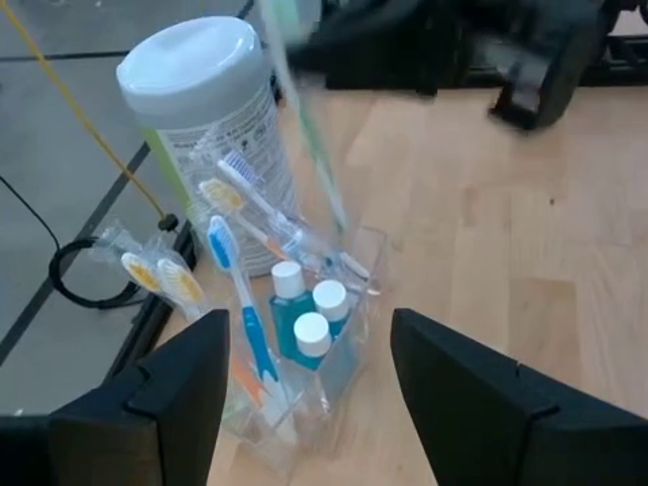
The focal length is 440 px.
Are the gripper and the toothbrush near x=220, y=195 aligned to within 1.8 centimetres? Return a boolean. Answer: False
Along the gripper's forward direction, how far do the fingertips have left to the white cap near x=311, y=324? Answer: Around 15.1 centimetres forward.
To point my fingers straight at the white cap near x=311, y=324, up or down in my image? Answer: Move down in the image.
At what distance from the camera does the toothbrush near x=220, y=195 appear? Answer: Close to 29.0 centimetres.
Is the white cap near x=311, y=324 located at the right of the gripper, in this picture? Return a boolean. Answer: True
